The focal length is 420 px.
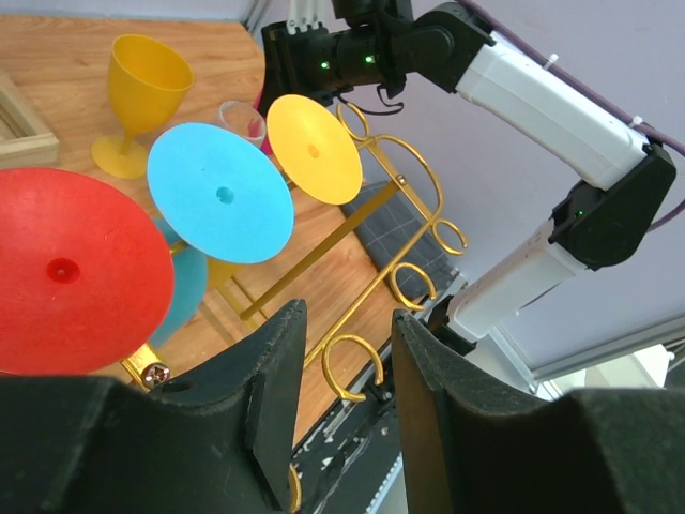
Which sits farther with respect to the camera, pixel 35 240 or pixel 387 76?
pixel 387 76

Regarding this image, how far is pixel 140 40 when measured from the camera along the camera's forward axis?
0.470m

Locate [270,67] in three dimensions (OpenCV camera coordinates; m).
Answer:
(-0.091, -0.221, 0.477)

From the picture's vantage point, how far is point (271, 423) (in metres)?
0.089

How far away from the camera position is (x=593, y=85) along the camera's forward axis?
0.661 metres

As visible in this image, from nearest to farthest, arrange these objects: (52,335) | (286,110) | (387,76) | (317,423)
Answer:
(52,335)
(286,110)
(387,76)
(317,423)

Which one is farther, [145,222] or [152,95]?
[152,95]

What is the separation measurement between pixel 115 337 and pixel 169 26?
32.15 inches

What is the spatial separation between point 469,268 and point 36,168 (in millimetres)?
854

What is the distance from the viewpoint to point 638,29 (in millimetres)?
606

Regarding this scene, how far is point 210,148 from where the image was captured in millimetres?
201

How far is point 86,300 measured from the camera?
0.458ft

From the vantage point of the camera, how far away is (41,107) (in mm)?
533

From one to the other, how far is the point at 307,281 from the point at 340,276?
7.1cm

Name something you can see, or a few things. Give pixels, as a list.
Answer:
- wine glass rack (353, 220)

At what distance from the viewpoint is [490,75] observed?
379mm

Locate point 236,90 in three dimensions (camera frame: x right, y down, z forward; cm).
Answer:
(-21.3, -32.1, 78.5)

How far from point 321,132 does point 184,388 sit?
222mm
